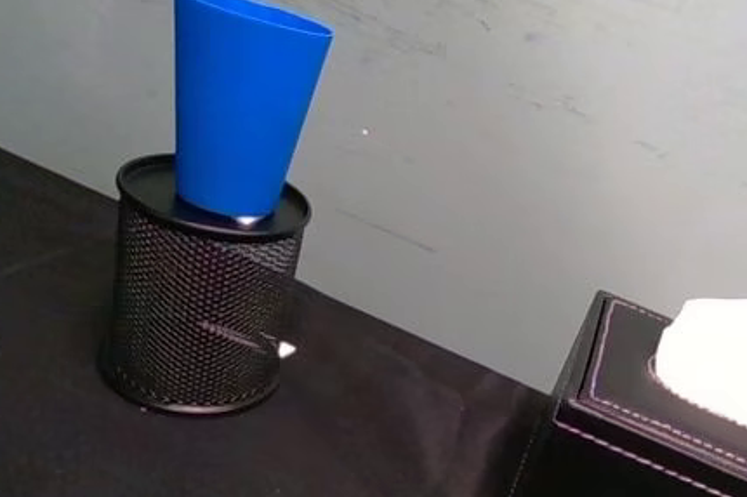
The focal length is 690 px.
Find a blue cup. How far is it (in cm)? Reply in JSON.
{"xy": [251, 56], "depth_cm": 25.5}
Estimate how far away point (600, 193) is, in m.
0.635
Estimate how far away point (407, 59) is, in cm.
65.0
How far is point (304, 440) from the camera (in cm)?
32.9
